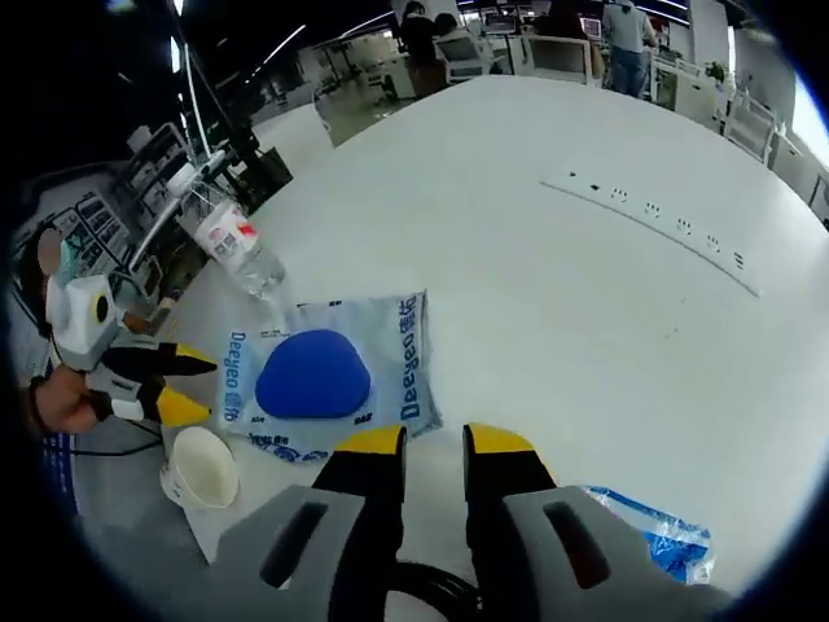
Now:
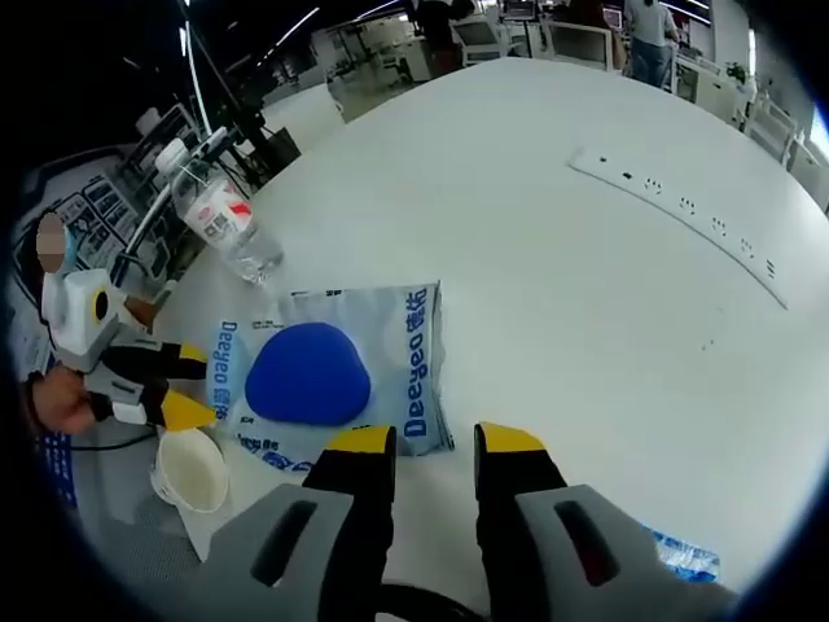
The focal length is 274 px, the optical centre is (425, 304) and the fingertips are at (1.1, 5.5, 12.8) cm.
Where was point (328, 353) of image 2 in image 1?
[331, 355]
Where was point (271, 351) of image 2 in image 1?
[279, 357]
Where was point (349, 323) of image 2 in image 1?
[349, 329]
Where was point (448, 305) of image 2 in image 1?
[434, 307]
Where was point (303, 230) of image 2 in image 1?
[301, 248]
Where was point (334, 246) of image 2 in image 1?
[332, 263]
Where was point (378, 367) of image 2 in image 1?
[376, 364]
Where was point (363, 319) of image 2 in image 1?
[361, 325]
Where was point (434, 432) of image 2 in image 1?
[426, 413]
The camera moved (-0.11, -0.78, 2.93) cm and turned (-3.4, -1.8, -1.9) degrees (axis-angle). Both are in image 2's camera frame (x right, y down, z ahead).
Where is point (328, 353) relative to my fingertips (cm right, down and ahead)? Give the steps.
Same point in image 1: (331, 355)
Lens distortion: small
Corrected for the turn = (331, 355) rotated by (3.4, 1.8, 1.9) degrees = (340, 335)
Disparity in y = 335 − 353 = -18 px
Pixels from centre = 335 − 304 = 31 px
Depth = (focal length × move down − pixels from centre × move ahead) ÷ disparity = (274 × (-0.78) − 31 × 2.93) ÷ (-18) = (-213.72 − 90.83) ÷ (-18) = -304.55 ÷ (-18) = 16.9 cm
Right of the camera ≈ -6.3 cm
Down from the camera ≈ 3.2 cm
Offset = (right, down, depth) − fingertips = (-6.3, 3.2, 16.9) − (1.1, 5.5, 12.8) = (-7.4, -2.3, 4.1) cm
If I closed now, would that point be between the fingertips? no
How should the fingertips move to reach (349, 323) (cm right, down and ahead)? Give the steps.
Same point in image 1: (349, 329)
Lens distortion: small
Corrected for the turn = (349, 329) rotated by (3.4, 1.8, 1.9) degrees = (358, 310)
Disparity in y = 310 − 323 = -13 px
Pixels from centre = 310 − 304 = 6 px
Depth = (focal length × move down − pixels from centre × move ahead) ÷ disparity = (274 × (-0.78) − 6 × 2.93) ÷ (-13) = (-213.72 − 17.58) ÷ (-13) = -231.3 ÷ (-13) = 17.8 cm
Right of the camera ≈ -5.1 cm
Down from the camera ≈ 1.3 cm
Offset = (right, down, depth) − fingertips = (-5.1, 1.3, 17.8) − (1.1, 5.5, 12.8) = (-6.2, -4.2, 5.0) cm
If I closed now, would that point be between the fingertips? no
